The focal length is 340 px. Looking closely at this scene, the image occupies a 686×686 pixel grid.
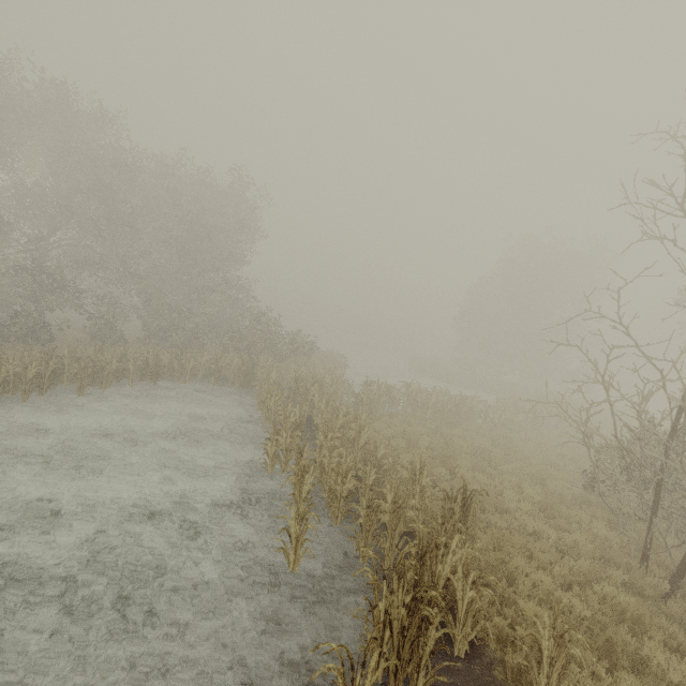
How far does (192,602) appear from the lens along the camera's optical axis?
18.4ft

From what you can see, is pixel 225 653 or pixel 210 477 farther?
pixel 210 477

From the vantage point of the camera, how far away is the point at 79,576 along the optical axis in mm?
5789

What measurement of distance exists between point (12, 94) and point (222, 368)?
1989 cm

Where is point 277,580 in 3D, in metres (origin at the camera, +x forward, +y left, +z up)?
(6.33, 1.22, -4.38)

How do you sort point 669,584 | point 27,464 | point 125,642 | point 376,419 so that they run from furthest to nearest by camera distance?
point 376,419 > point 27,464 > point 669,584 > point 125,642

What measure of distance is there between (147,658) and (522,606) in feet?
19.1

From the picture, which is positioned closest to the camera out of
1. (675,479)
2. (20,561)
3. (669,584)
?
(20,561)

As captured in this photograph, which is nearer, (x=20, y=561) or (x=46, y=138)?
(x=20, y=561)

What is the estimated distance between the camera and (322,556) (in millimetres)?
7109

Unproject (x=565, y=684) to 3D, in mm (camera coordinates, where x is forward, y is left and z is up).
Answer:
(4477, -2903, -4456)

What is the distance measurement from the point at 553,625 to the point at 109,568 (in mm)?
7032

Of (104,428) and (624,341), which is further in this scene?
(624,341)

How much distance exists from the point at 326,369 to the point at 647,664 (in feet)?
59.3

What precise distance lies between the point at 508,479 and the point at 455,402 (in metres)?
7.84

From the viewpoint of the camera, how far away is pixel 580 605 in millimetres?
6246

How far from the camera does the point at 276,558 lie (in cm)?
686

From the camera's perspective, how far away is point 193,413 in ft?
48.0

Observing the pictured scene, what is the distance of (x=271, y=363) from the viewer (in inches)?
867

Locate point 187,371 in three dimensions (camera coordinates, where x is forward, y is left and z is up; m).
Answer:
(19.11, 8.69, -1.58)

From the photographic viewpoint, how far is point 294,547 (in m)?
6.10

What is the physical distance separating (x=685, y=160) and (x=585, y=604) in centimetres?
972

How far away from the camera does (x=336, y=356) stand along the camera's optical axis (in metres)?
34.6
